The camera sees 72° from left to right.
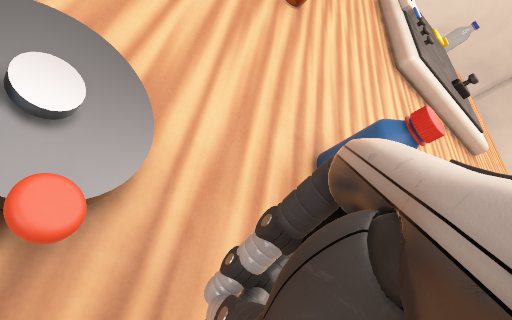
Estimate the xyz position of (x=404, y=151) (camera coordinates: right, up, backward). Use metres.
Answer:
(0.044, 0.003, -0.105)

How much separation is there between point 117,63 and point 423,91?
0.85 metres

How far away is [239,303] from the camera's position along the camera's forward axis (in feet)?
0.43

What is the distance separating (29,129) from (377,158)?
152mm

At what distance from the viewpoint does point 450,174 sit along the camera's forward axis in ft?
0.26

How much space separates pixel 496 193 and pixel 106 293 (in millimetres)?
176

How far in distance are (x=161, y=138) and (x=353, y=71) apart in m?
0.47

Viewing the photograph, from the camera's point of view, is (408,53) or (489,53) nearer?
(408,53)

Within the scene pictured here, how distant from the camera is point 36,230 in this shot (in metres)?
0.12

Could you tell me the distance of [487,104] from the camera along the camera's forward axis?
2.70 meters

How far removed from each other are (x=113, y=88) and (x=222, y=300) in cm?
13.5

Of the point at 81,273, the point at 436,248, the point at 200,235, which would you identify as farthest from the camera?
the point at 200,235

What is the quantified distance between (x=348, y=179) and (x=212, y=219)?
153mm

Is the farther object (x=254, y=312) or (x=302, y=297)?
(x=254, y=312)

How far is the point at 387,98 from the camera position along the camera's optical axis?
2.274 feet

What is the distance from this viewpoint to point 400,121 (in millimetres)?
334

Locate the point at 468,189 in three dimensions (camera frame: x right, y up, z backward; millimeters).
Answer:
(42, -6, -70)

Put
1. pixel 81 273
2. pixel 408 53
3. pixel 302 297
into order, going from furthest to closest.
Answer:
pixel 408 53
pixel 81 273
pixel 302 297

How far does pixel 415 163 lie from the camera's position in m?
0.09

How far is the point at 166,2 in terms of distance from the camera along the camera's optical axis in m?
0.33

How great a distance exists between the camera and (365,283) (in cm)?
7.9

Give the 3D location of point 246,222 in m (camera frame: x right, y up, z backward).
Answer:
(-0.007, -0.048, -0.269)

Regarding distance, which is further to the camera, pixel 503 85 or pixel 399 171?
pixel 503 85
